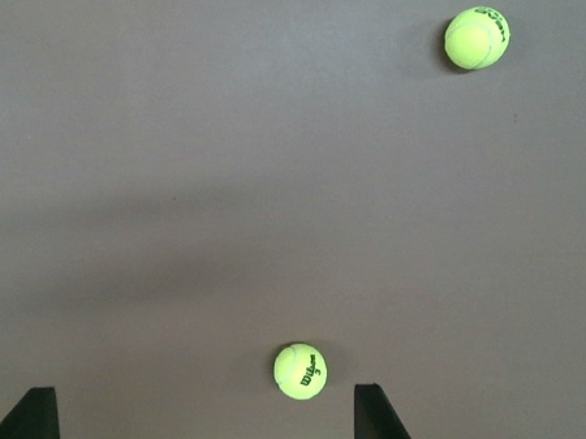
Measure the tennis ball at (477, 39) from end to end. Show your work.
Actual size ≈ 6.5 cm
Edge pixels: (463, 11), (490, 64)
Size in pixels = sqrt((490 - 463)^2 + (64 - 11)^2) = 59 px
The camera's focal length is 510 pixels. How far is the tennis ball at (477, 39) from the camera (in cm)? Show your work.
Depth = focal length * actual size / size in pixels = 510 * 6.5 / 59 = 56.2 cm
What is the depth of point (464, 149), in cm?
62.5
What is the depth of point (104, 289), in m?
0.676
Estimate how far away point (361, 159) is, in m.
0.631
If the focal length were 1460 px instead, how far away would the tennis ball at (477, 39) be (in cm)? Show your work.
Depth = focal length * actual size / size in pixels = 1460 * 6.5 / 59 = 160.8 cm
